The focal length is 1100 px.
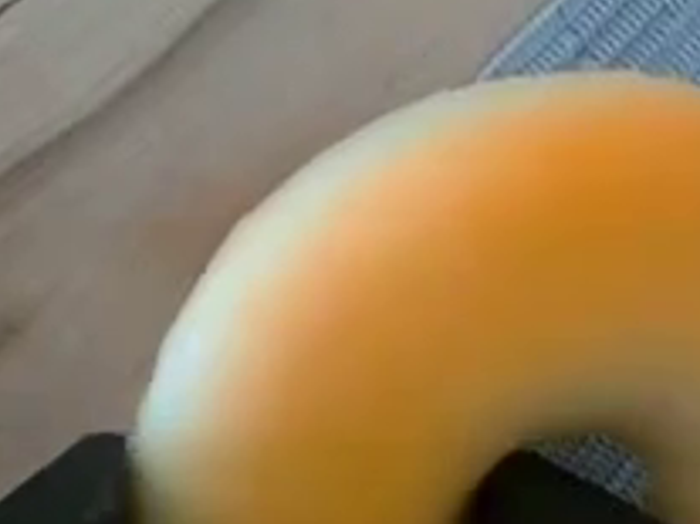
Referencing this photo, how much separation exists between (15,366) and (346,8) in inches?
2.14

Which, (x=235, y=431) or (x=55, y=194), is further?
(x=55, y=194)

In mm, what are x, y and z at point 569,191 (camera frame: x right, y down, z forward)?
(18, -6, 97)

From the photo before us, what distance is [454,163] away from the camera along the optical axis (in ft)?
0.319

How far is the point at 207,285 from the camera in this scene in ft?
0.321

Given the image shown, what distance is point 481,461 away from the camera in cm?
9.9

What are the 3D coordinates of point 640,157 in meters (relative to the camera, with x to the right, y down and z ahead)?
(0.025, -0.009, 0.099)

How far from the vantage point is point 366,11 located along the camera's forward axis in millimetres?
127

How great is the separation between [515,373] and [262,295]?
0.023 meters

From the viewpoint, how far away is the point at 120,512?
0.294 ft

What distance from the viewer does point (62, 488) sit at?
0.291 ft

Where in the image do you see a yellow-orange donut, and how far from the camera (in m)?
(613, 424), 0.105 m

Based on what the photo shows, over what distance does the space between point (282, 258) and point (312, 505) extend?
21 mm

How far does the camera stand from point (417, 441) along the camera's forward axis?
0.310 ft

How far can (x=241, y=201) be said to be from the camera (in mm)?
122

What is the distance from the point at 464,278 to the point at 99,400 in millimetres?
45
